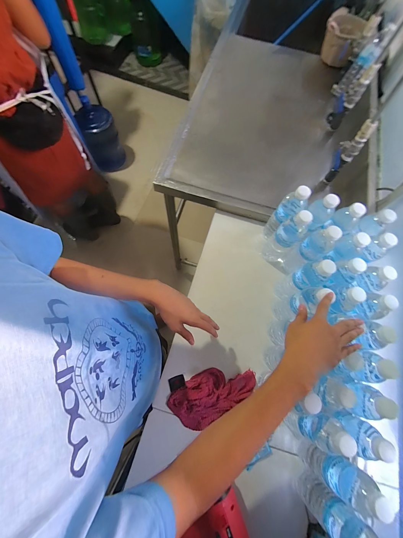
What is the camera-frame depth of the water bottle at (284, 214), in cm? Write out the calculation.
Edges: (264, 228), (311, 190)
Real span across the line of sight ~ 16.6 cm
Span in pixels = sqrt((311 - 264)**2 + (228 - 190)**2) = 60 px
Focal length ~ 220 px
Depth = focal length * real span / span in pixels = 220 * 16.6 / 60 = 60.9 cm
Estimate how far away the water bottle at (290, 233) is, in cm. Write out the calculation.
Edges: (308, 210), (266, 261)
Real span across the line of sight ~ 17.7 cm
Span in pixels = sqrt((308 - 266)**2 + (261 - 210)**2) = 66 px
Depth = focal length * real span / span in pixels = 220 * 17.7 / 66 = 59.0 cm
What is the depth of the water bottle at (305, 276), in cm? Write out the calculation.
Edges: (278, 286), (336, 270)
Real span across the line of sight ~ 15.1 cm
Span in pixels = sqrt((336 - 278)**2 + (286 - 270)**2) = 60 px
Depth = focal length * real span / span in pixels = 220 * 15.1 / 60 = 55.4 cm
